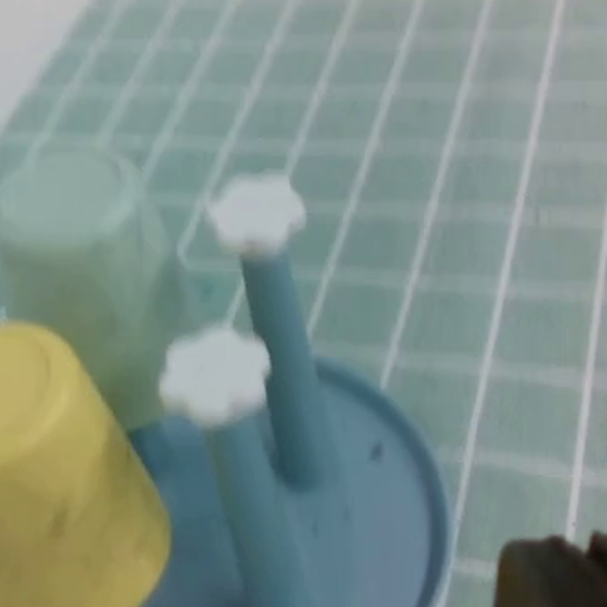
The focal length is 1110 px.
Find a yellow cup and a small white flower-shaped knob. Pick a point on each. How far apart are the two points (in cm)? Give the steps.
Yellow cup: pixel (44, 510), depth ~ 31.8 cm
Small white flower-shaped knob: pixel (215, 373), depth ~ 30.6 cm
Offset in the image plane ~ 6.2 cm
Depth offset = 31.8 - 30.6 = 1.2 cm
Distance = sqrt(offset in the image plane**2 + depth offset**2) = sqrt(6.2**2 + 1.2**2) = 6.3 cm
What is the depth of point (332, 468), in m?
0.429
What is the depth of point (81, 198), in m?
0.369
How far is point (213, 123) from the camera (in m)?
0.609
